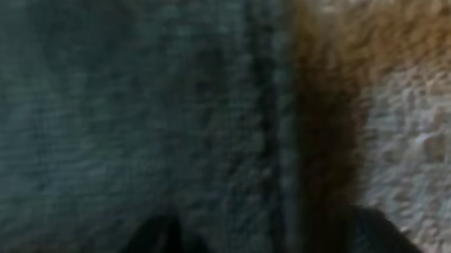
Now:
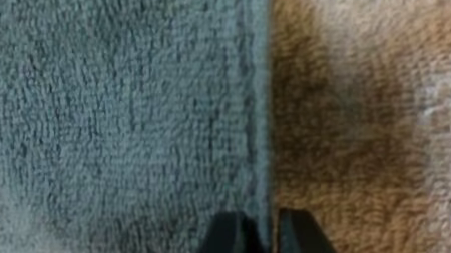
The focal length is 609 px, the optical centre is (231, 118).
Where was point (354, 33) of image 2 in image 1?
[339, 43]
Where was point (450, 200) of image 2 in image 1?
[441, 241]
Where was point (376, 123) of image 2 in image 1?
[358, 148]
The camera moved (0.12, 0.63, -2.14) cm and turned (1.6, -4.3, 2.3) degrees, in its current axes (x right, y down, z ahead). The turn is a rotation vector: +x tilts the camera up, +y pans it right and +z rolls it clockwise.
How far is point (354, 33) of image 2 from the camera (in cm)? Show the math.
Same point in image 1: (339, 43)
Lens distortion: small
With the camera's turn undone = (339, 43) rotated by (-1.6, 4.3, -2.3) degrees = (384, 54)
Disparity in x = 384 − 354 = 30 px
Pixels from centre = 384 − 231 = 153 px
Depth = (focal length × move right − pixels from centre × move ahead) ÷ disparity = (609 × 0.12 − 153 × (-2.14)) ÷ 30 = (73.08 − (-327.42)) ÷ 30 = 400.5 ÷ 30 = 13.3 cm
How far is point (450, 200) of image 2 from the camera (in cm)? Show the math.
Same point in image 1: (441, 241)
Lens distortion: small
With the camera's turn undone = (441, 241) rotated by (-1.6, 4.3, -2.3) degrees = (500, 253)
Disparity in y = 253 − 200 = 53 px
Pixels from centre = 253 − 118 = 135 px
Depth = (focal length × move down − pixels from centre × move ahead) ÷ disparity = (609 × 0.63 − 135 × (-2.14)) ÷ 53 = (383.67 − (-288.9)) ÷ 53 = 672.57 ÷ 53 = 12.7 cm
